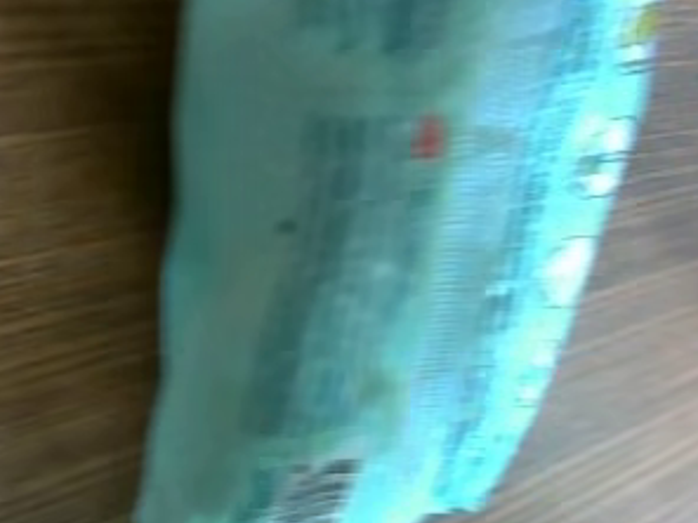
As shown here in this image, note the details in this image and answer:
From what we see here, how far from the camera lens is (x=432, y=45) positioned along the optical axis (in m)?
0.089

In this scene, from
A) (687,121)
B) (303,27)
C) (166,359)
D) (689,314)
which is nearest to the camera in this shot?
(303,27)

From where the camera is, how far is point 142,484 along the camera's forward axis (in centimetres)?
11.5

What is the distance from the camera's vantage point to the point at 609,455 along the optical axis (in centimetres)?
20.9

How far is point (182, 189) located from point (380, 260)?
0.026 m

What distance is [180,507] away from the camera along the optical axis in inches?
3.72

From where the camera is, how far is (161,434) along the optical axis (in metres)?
0.097

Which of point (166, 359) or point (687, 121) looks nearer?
point (166, 359)

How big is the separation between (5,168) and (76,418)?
0.122 ft

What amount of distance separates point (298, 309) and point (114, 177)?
0.098ft

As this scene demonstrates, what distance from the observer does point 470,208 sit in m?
0.104

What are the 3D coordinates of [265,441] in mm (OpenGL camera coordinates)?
(-11, -22, -94)

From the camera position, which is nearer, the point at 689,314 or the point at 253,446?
the point at 253,446

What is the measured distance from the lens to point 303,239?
8.9 centimetres

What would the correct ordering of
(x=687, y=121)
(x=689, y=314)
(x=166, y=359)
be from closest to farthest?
(x=166, y=359) → (x=687, y=121) → (x=689, y=314)

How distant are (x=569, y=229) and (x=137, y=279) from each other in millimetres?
67

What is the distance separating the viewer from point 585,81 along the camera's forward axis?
11.1cm

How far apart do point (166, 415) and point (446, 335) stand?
41mm

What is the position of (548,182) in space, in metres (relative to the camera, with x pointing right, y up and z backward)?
(0.028, 0.011, -0.115)

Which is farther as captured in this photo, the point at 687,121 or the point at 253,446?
the point at 687,121

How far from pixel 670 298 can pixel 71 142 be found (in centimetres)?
15.7

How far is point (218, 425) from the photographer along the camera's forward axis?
9.3 centimetres

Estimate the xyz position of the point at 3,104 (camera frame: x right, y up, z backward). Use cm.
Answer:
(-4.0, 1.8, -8.6)
